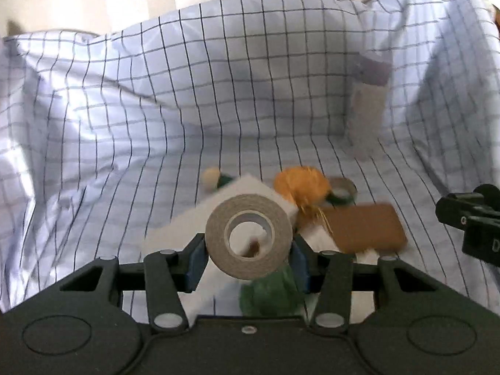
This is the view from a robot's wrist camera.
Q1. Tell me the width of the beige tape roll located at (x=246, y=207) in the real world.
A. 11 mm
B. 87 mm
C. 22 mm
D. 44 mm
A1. D.

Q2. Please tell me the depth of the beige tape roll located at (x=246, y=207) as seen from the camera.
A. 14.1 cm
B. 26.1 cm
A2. A.

